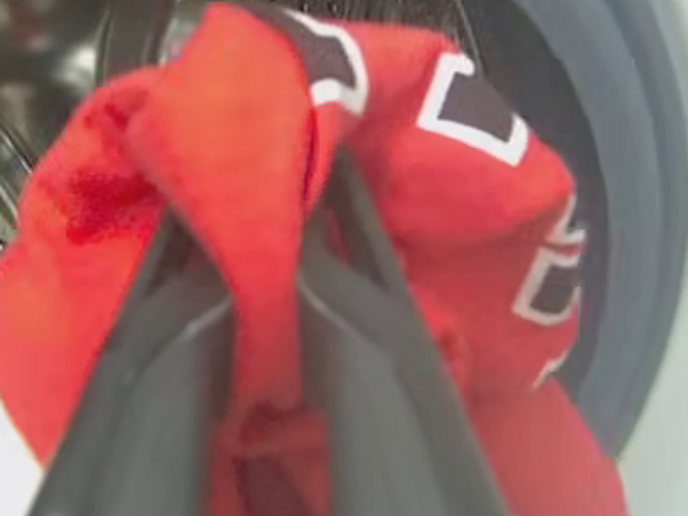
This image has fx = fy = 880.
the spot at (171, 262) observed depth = 3 inches
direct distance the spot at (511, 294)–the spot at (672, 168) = 6 inches
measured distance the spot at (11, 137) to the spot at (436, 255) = 20 inches
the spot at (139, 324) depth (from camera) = 3 inches
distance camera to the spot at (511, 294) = 5 inches
